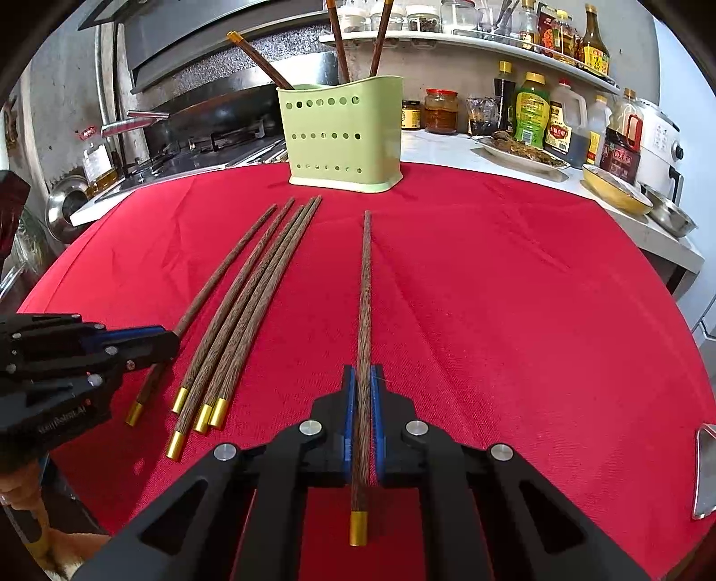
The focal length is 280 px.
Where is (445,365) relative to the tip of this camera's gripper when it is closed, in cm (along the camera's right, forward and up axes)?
(4.3, 0.9, 0.5)

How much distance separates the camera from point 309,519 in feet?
0.284

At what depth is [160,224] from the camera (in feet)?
0.963

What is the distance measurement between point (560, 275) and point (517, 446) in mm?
154

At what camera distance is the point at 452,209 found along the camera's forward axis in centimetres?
26.0

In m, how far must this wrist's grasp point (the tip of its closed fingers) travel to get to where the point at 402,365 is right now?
0.023

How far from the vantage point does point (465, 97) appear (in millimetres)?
574

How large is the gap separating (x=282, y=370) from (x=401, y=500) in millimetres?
88

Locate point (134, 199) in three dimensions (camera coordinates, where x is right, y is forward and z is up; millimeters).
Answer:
(-496, 418, 232)

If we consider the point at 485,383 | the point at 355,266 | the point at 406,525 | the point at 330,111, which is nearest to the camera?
the point at 406,525

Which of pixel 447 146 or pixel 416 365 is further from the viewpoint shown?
pixel 447 146

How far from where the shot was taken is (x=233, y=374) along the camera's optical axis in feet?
0.433

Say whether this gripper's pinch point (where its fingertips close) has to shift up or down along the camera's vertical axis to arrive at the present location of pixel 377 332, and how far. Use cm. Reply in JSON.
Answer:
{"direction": "up", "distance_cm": 2.1}

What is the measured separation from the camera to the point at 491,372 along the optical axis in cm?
13.2

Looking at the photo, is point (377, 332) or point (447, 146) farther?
point (447, 146)

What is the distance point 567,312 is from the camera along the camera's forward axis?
158mm

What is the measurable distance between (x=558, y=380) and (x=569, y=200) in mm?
332

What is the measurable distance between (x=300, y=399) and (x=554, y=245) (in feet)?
0.849

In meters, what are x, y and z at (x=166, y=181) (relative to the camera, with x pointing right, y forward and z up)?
(-0.446, 0.466, 0.285)

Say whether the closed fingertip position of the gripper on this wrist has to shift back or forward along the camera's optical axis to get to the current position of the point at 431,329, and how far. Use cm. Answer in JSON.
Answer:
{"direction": "forward", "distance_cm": 2.6}

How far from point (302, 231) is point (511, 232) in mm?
196

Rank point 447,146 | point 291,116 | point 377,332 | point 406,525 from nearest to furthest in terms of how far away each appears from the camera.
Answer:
point 406,525 → point 377,332 → point 291,116 → point 447,146

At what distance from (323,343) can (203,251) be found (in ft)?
0.547

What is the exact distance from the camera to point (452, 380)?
131mm

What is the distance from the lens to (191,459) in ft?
0.332

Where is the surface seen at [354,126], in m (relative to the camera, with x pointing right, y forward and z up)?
(-0.007, 0.247, 0.189)

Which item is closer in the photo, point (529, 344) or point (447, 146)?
point (529, 344)
